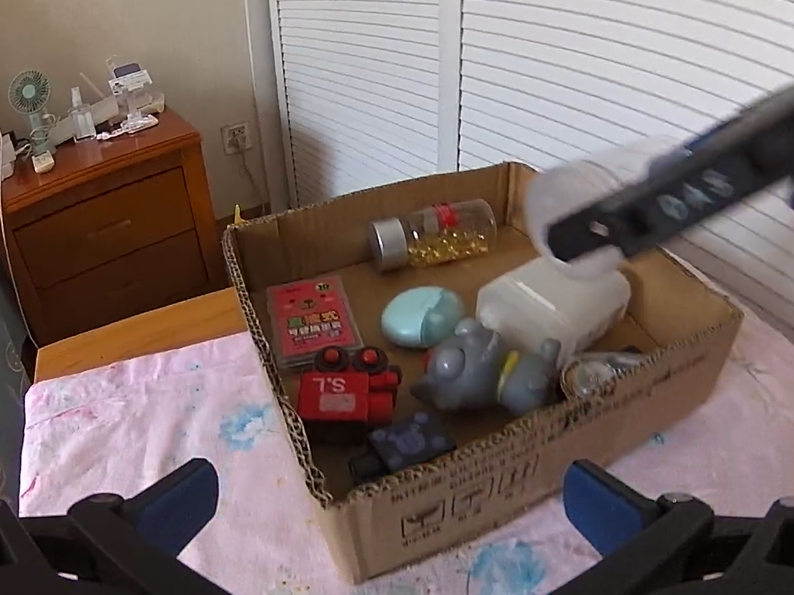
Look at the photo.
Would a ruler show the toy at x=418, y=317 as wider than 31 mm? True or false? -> true
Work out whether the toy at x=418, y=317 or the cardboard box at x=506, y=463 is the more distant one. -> the toy
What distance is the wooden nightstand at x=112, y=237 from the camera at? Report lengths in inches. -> 38.7 in
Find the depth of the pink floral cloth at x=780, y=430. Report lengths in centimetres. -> 28.6 cm
